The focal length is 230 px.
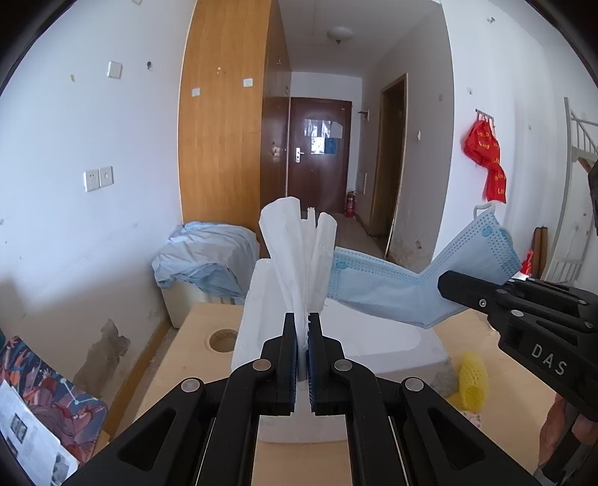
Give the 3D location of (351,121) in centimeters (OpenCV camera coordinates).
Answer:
(84.7, -233.0, 328.4)

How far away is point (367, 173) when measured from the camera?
306.8 centimetres

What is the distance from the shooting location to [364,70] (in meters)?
2.539

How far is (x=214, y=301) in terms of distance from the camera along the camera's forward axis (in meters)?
1.193

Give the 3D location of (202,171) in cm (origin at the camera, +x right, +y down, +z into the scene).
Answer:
(-65.2, -59.5, 135.0)

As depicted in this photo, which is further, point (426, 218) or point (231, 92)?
point (426, 218)

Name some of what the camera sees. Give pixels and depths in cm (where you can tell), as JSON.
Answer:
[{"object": "mask", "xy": [392, 292], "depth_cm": 15.9}, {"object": "white folded tissue", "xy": [297, 254], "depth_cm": 13.0}, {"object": "yellow foam net", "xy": [473, 380]}, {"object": "white foam box", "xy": [392, 340]}]

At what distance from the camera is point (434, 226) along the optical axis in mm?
1482

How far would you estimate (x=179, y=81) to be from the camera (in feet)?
3.385

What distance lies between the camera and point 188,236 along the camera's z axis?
1.371 metres

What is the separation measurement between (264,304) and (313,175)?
3.803m

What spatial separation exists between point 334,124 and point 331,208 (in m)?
1.491

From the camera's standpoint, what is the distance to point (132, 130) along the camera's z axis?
2.544 ft

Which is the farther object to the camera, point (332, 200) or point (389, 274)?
point (332, 200)

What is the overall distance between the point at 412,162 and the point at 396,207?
0.530 m

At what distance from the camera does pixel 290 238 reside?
0.135m

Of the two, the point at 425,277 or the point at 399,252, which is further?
the point at 399,252

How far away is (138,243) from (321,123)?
3.398 m
